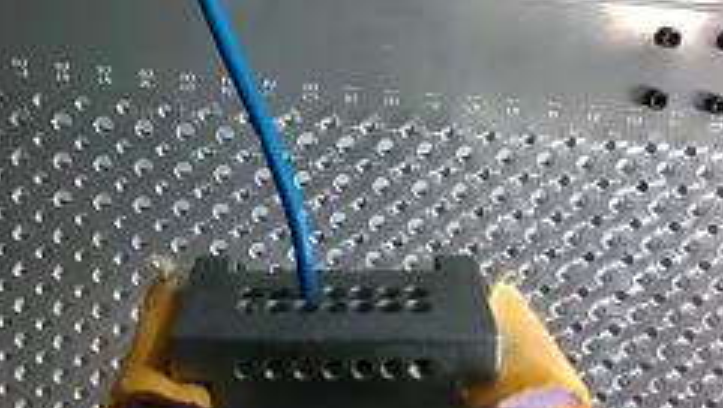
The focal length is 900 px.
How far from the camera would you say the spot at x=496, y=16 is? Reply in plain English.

430 mm.

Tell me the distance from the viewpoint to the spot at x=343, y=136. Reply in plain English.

Its depth is about 446 mm.

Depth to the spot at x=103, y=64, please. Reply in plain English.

I'd estimate 427 mm.

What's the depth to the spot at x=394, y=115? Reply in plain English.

That's 443 mm.

